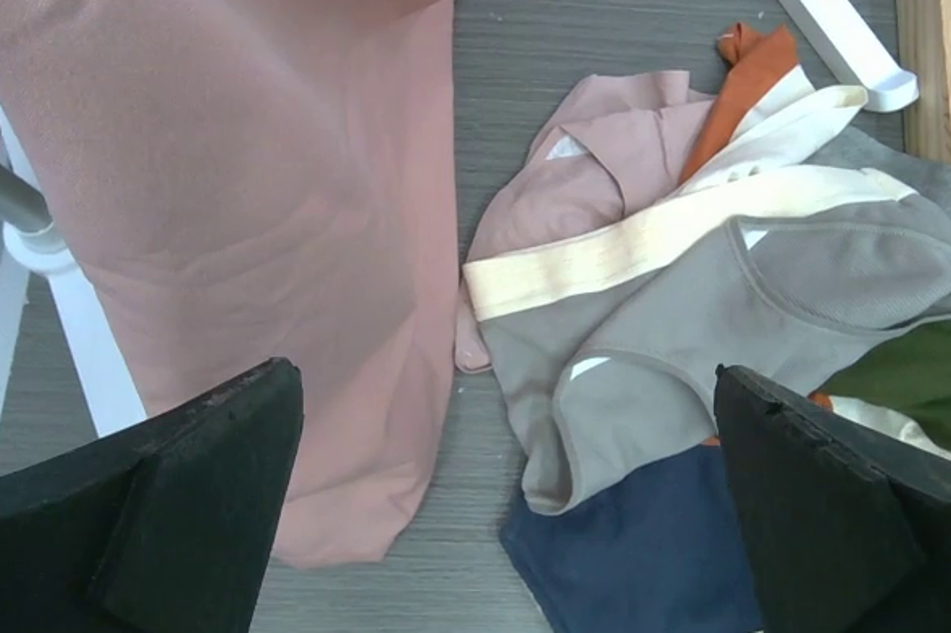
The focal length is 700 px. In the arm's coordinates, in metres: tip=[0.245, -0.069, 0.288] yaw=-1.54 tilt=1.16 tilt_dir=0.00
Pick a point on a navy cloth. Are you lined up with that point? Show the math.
Navy cloth: pixel (630, 564)
Going straight down, the gripper lands at: (486, 457)
Error right in the picture ≈ 0.080 m
Error up in the picture ≈ -0.059 m
Picture right, in the arm's axes = (cos(yaw), sin(yaw)) = (cos(-1.54), sin(-1.54)) = (0.031, -1.000)
Picture up, in the arm's axes = (-sin(yaw), cos(yaw)) = (1.000, 0.031)
Move = error right * picture right + error up * picture up = 0.080 * (0.031, -1.000) + (-0.059) * (1.000, 0.031) = (-0.057, -0.082) m
New position = tip + move = (0.245, -0.069) + (-0.057, -0.082) = (0.188, -0.151) m
Length of the move = sqrt((-0.057)^2 + (-0.082)^2) = 0.100 m
Lined up (within 0.02 m)? 0.100 >= 0.02, so no
